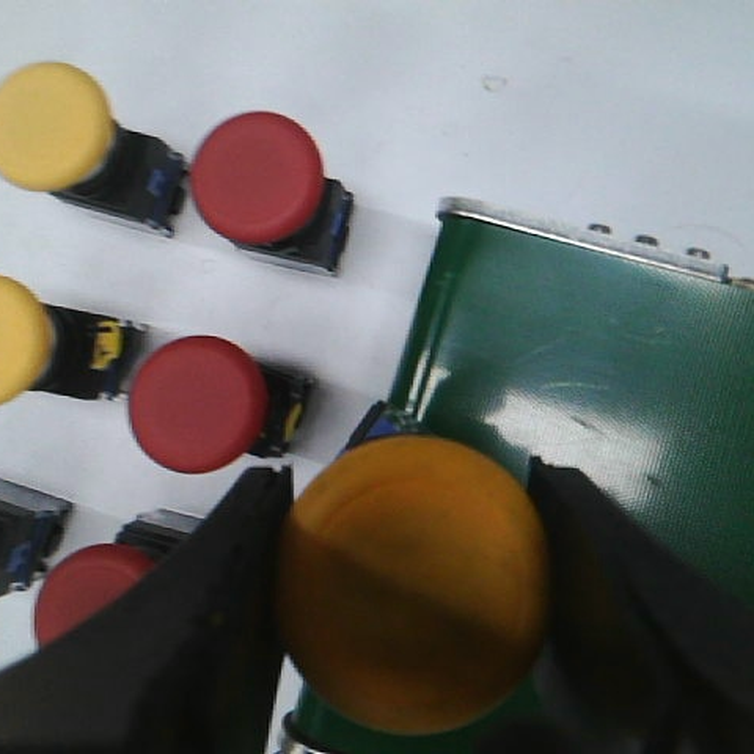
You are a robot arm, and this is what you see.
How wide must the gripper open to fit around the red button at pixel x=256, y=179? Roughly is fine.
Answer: 4 centimeters or so.
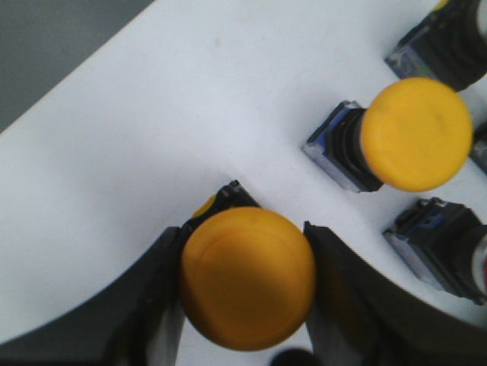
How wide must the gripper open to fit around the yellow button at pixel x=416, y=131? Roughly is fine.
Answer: 4 centimeters or so.
